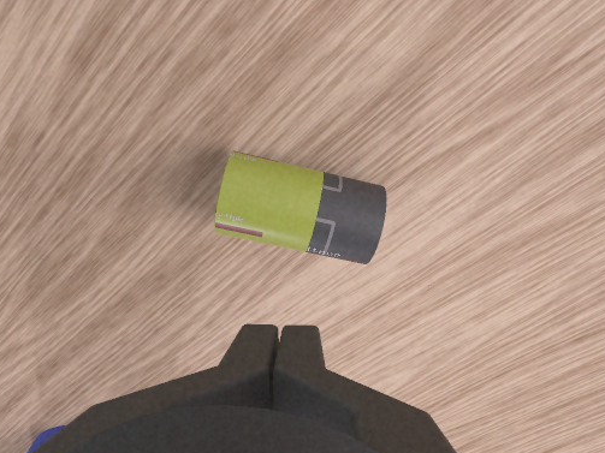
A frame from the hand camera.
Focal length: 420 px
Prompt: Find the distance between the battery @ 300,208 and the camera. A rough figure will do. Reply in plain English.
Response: Looking through the camera, the battery @ 300,208 is about 0.15 meters away.

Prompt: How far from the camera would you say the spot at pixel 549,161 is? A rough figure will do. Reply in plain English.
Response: The image puts the spot at pixel 549,161 at a depth of 0.17 meters.

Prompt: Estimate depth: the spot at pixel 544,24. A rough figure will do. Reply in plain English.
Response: The spot at pixel 544,24 lies at roughly 0.14 meters from the camera.

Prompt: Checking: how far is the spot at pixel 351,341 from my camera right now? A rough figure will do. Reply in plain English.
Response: From where the picture was taken, the spot at pixel 351,341 is about 0.23 meters away.

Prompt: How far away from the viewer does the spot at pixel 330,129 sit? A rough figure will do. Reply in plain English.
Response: The range from the camera to the spot at pixel 330,129 is 0.17 meters.

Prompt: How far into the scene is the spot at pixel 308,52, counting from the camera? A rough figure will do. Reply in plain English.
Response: From the lens, the spot at pixel 308,52 is about 0.15 meters away.

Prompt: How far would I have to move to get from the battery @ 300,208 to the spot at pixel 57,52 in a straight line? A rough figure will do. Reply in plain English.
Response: In the real scene, the battery @ 300,208 and the spot at pixel 57,52 are separated by 0.10 meters, point to point.

